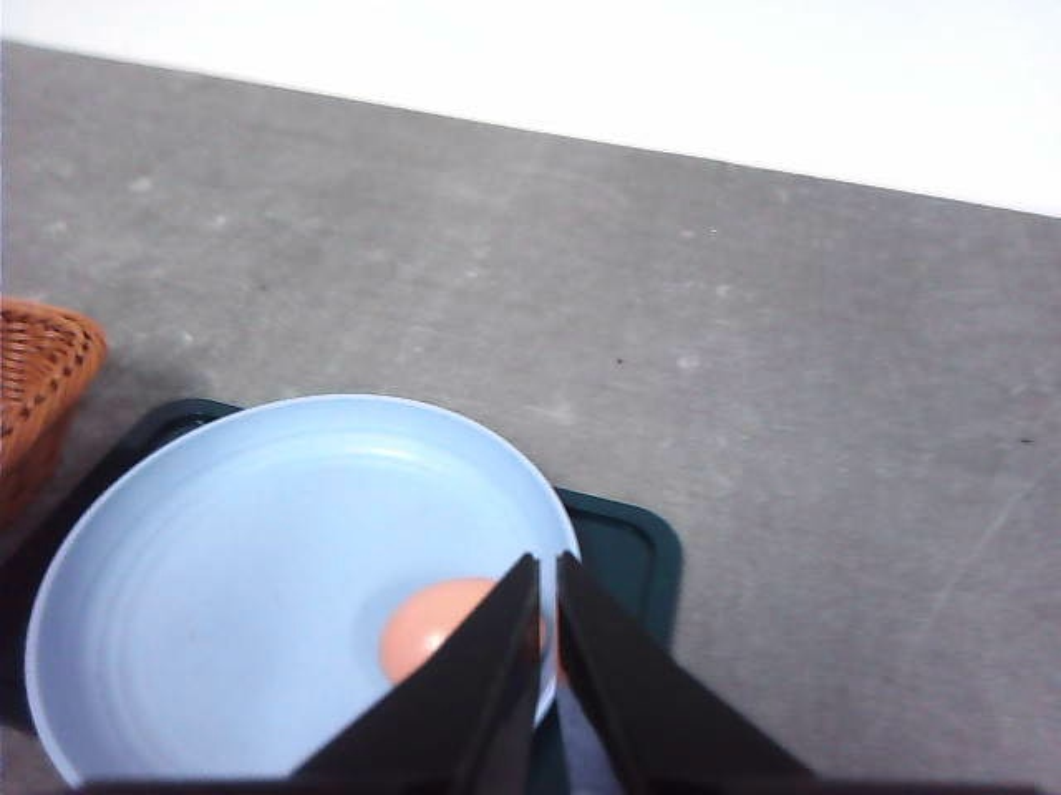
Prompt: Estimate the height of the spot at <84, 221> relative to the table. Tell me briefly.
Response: Its height is 0.000 meters.

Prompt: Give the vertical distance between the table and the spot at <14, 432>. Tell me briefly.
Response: It's 0.061 meters up.

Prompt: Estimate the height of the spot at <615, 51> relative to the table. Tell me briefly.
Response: It's 0.074 meters up.

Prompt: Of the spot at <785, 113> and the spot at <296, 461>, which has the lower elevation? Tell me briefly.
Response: The spot at <296, 461> is lower.

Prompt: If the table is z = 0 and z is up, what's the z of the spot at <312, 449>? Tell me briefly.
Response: It's 0.018 meters up.

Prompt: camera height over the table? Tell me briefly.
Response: The camera is at 0.282 meters.

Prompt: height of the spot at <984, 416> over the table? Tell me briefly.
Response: Its height is 0.000 meters.

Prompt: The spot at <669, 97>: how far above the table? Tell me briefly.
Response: It's 0.045 meters up.

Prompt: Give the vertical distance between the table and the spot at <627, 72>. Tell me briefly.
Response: Its height is 0.060 meters.

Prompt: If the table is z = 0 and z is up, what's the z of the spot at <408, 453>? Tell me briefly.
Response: It's 0.017 meters up.

